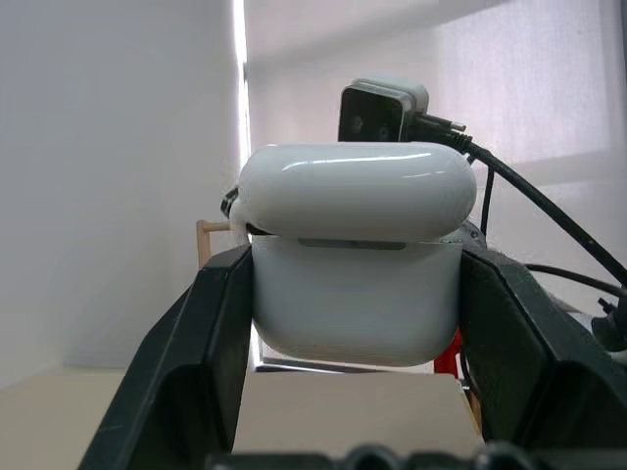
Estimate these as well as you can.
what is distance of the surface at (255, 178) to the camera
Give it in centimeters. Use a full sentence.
From where the picture was taken, the surface at (255, 178) is about 8.0 cm away.
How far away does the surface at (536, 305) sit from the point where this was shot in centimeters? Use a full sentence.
The surface at (536, 305) lies at roughly 6.6 cm from the camera.
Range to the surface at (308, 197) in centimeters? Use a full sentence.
Seen from the camera, the surface at (308, 197) lies at a depth of 7.9 cm.
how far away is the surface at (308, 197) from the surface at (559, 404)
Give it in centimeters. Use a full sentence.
From the surface at (559, 404) to the surface at (308, 197) it is 5.7 cm.
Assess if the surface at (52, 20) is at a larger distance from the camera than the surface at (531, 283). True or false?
true
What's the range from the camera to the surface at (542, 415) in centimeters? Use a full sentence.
The scene depth at the surface at (542, 415) is 6.4 cm.
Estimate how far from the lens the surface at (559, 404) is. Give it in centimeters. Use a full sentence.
From the lens, the surface at (559, 404) is about 6.3 cm away.
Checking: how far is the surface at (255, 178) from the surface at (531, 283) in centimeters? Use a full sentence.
In the real scene, the surface at (255, 178) and the surface at (531, 283) are separated by 5.7 cm, point to point.
